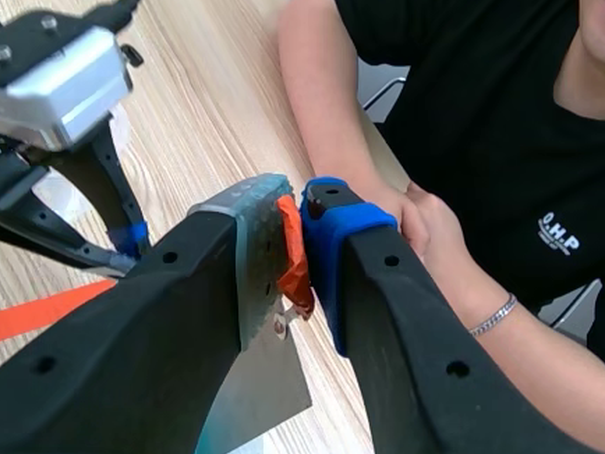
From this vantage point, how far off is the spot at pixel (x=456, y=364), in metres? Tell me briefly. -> From where the picture was taken, the spot at pixel (x=456, y=364) is about 0.068 m away.
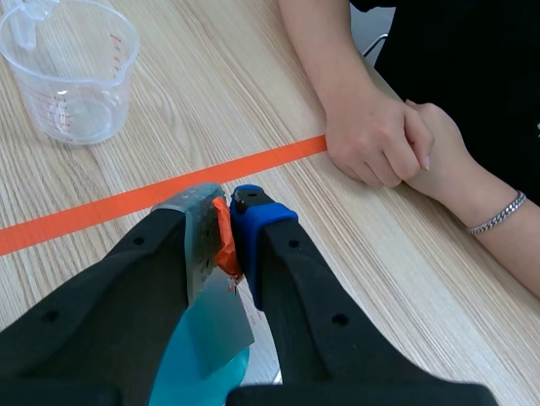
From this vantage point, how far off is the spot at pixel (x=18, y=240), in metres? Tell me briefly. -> From where the picture was taken, the spot at pixel (x=18, y=240) is about 0.267 m away.
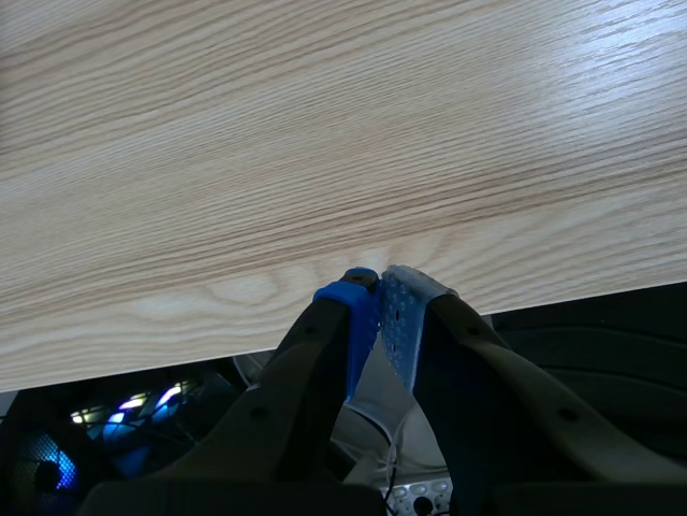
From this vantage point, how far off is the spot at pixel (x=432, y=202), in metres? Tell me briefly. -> From where the picture was taken, the spot at pixel (x=432, y=202) is about 0.171 m away.
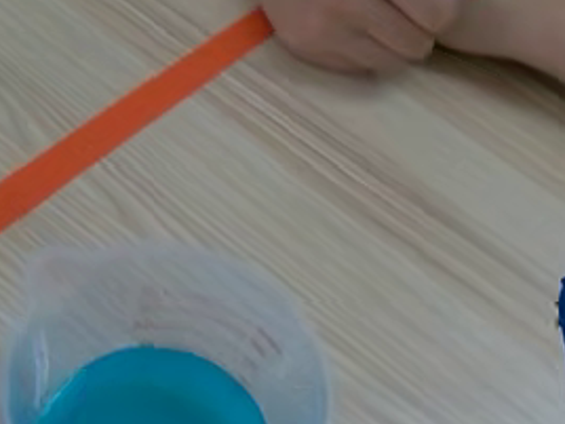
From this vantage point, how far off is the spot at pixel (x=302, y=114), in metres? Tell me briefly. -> From where the picture was taken, the spot at pixel (x=302, y=114) is about 0.420 m away.
